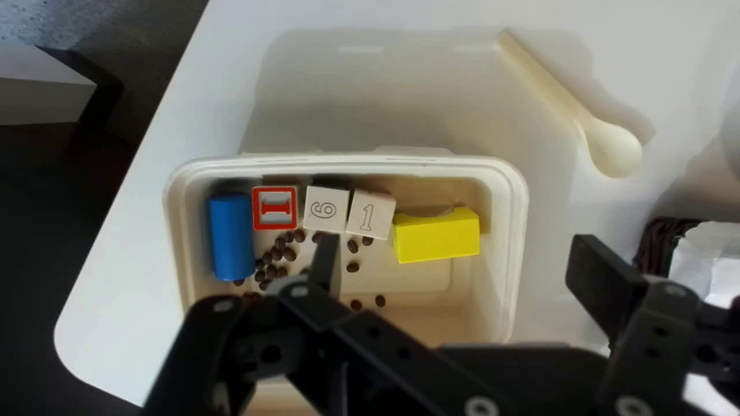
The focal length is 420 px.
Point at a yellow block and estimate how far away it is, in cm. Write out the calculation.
Position in the image: (436, 238)
Edges: (393, 240), (480, 230)
Span in the image = √((480 - 393)² + (240 - 230)²) = 88 px
Physical span ≈ 6.3 cm
Depth = focal length · physical span / span in the image = 420 · 6.3 / 88 = 30.1 cm
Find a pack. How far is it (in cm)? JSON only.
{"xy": [700, 256], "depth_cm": 26.7}
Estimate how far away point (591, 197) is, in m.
0.34
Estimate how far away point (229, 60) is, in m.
0.30
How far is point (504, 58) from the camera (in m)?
0.31
